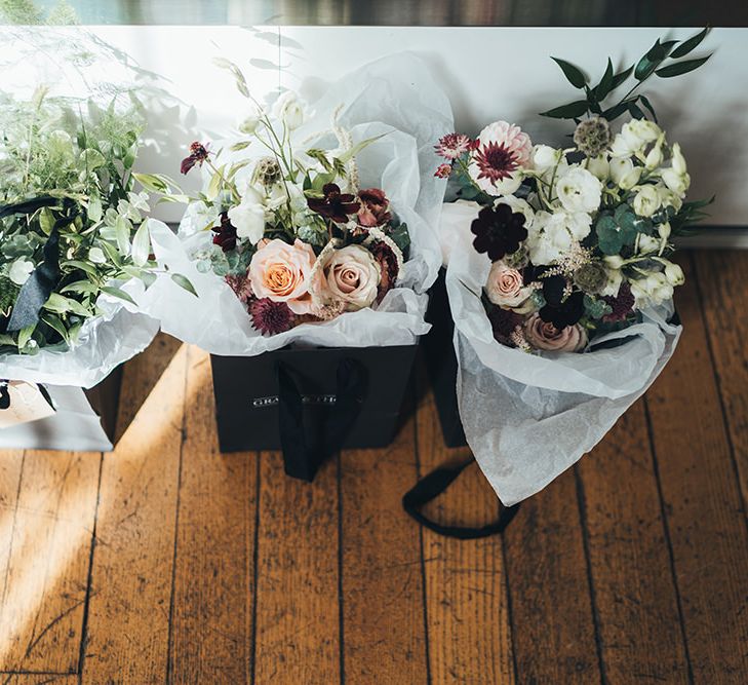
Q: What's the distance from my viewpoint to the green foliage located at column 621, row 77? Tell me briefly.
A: The camera is 1.3 meters from the green foliage located at column 621, row 77.
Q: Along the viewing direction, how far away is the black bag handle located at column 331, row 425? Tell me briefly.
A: 1.4 meters.
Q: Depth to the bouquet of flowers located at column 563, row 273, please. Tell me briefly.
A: About 1.3 meters.
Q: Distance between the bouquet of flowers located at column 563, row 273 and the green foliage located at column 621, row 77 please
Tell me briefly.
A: 0.2 meters or so.
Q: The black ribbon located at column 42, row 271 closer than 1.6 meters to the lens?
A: Yes.
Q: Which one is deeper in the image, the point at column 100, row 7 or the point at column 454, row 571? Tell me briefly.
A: Probably the point at column 454, row 571.
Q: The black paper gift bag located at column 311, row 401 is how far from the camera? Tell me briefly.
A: 1.4 meters or so.
